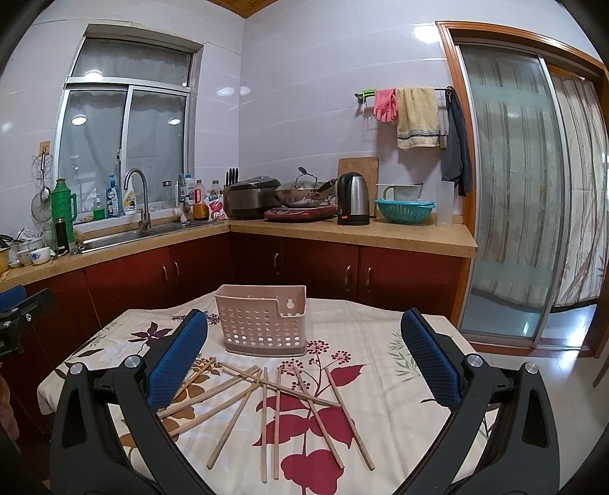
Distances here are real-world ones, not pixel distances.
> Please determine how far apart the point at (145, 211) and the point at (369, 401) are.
143.2 cm
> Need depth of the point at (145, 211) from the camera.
116.1 cm
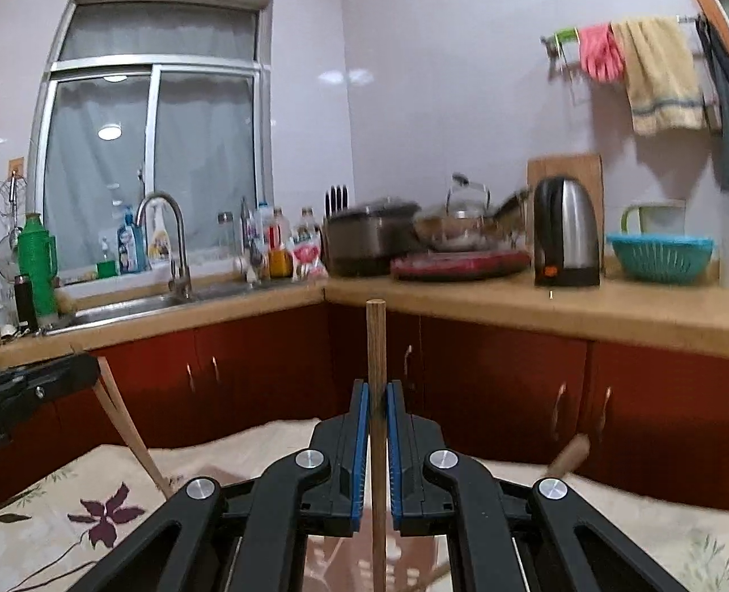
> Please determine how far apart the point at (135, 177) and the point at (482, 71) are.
147.2 cm
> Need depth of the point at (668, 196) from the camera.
65.5 cm
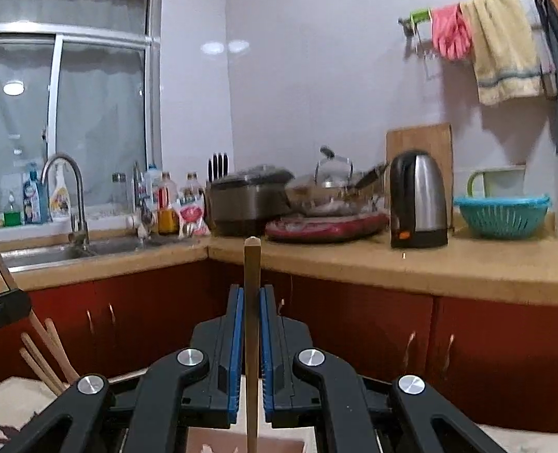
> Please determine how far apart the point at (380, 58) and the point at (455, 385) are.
111.3 cm
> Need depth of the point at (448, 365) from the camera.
49.7 cm
